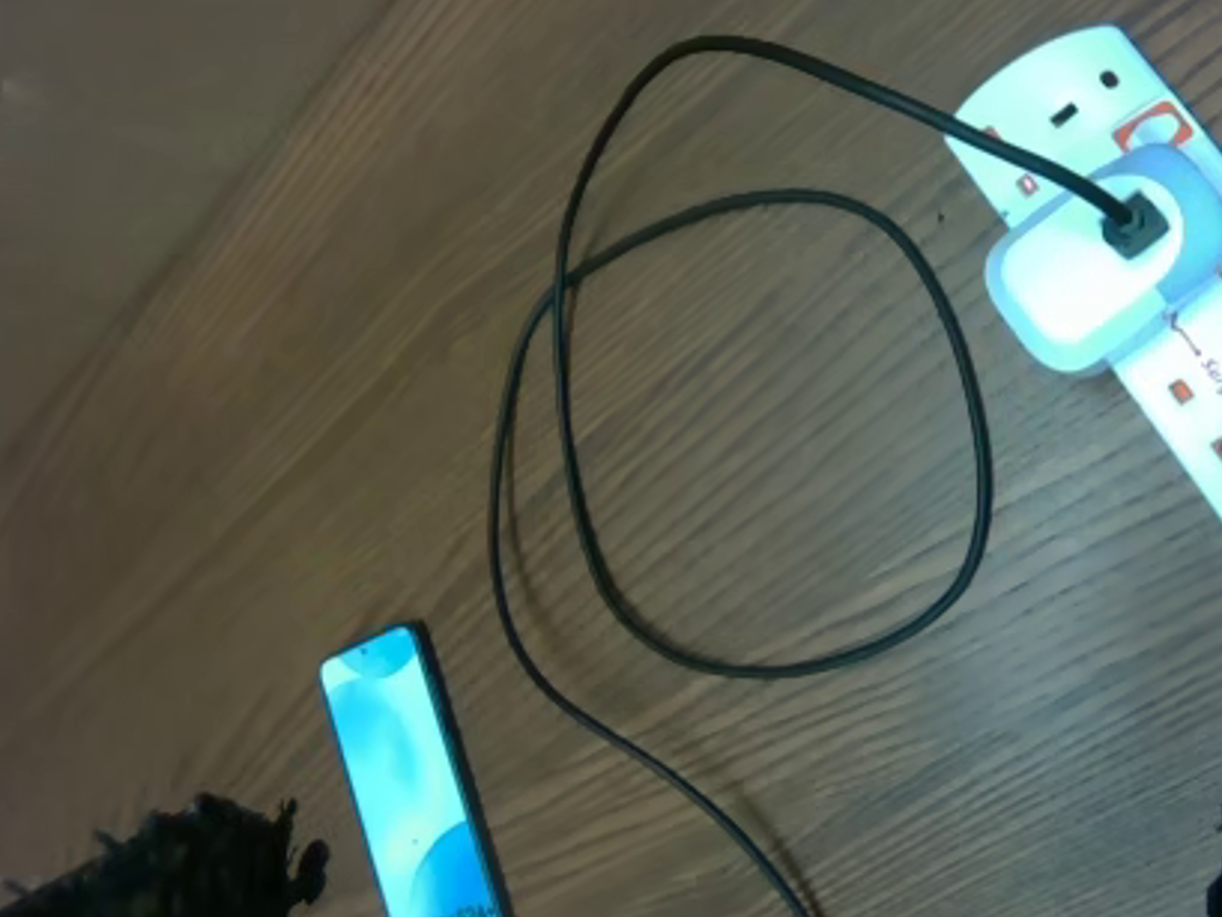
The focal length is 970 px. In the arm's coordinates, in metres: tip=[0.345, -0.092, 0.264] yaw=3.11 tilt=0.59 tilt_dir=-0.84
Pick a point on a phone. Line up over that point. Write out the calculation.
Phone: pixel (386, 697)
Spot straight below the gripper: (1089, 589)
Gap right in the picture ≈ -0.334 m
Gap up in the picture ≈ -0.071 m
Picture right, in the arm's axes = (cos(yaw), sin(yaw)) = (cos(3.11), sin(3.11)) = (-1.000, 0.032)
Picture up, in the arm's axes = (-sin(yaw), cos(yaw)) = (-0.032, -1.000)
Move = gap right × picture right + gap up × picture up = -0.334 × (-1.000, 0.032) + (-0.071) × (-0.032, -1.000) = (0.336, 0.060) m
Goal = tip + move = (0.345, -0.092) + (0.336, 0.060) = (0.681, -0.032) m
Distance to move = √(0.336² + 0.060²) = 0.341 m
Lined up already (within 0.02 m)? 0.341 ≥ 0.02, so no
